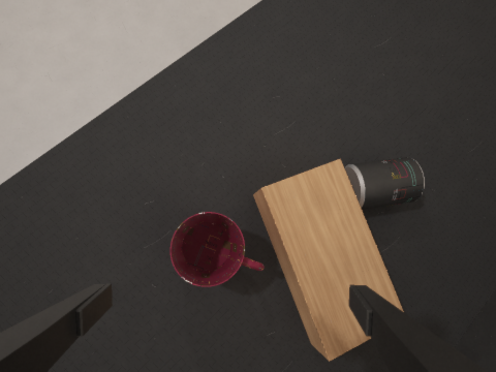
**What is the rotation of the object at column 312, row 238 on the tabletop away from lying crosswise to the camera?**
About 69 degrees

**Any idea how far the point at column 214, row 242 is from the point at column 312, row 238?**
About 5.8 inches

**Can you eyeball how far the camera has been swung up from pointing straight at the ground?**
About 12 degrees

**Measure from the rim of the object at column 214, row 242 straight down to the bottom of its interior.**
About 4.0 inches

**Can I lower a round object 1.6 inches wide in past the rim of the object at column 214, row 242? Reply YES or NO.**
YES

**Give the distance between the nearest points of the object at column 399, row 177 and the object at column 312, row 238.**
About 0.3 inches

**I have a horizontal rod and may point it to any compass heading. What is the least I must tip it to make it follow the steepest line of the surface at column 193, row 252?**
About 0 degrees

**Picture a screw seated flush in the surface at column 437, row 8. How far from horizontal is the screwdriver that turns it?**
About 90 degrees

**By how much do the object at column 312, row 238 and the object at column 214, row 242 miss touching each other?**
About 1.3 inches

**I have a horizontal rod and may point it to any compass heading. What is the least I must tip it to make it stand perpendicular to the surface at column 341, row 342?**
About 90 degrees

